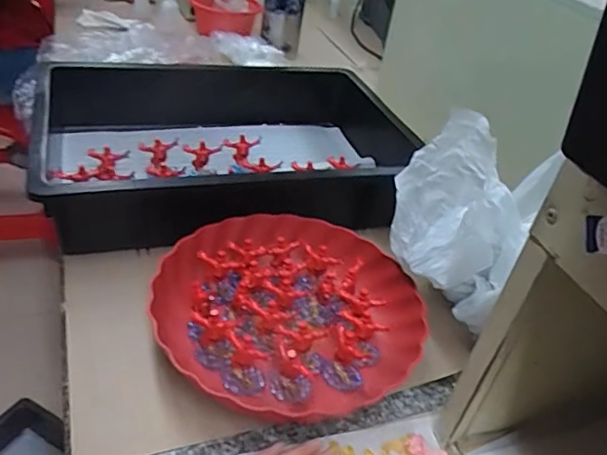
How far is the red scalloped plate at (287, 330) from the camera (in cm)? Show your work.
Endpoints: (149, 316), (425, 316)
Real size ≈ 26.1 cm
Size in the image = 425 - 149 = 276 px
Focal length ≈ 540 px
Distance = focal length × real size / size in the image = 540 × 26.1 / 276 = 51.1 cm
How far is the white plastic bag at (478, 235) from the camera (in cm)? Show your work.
Endpoints: (559, 150), (471, 331)
Real size ≈ 19.2 cm
Size in the image = √((559 - 471)² + (331 - 150)²) = 201 px
Distance = focal length × real size / size in the image = 540 × 19.2 / 201 = 51.6 cm
